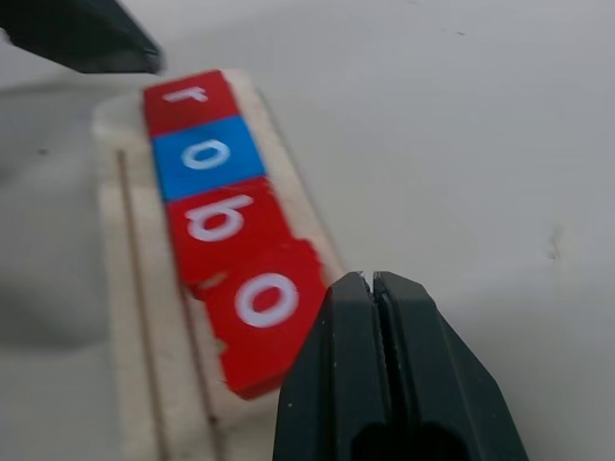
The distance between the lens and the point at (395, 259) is 5 in.
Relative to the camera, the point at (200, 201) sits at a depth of 5 in.
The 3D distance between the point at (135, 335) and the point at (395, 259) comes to 3 in.
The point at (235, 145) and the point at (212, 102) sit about 1 in from each other.
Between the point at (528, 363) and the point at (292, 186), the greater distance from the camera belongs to the point at (292, 186).
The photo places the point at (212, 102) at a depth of 7 in.
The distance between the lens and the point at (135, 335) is 5 in.
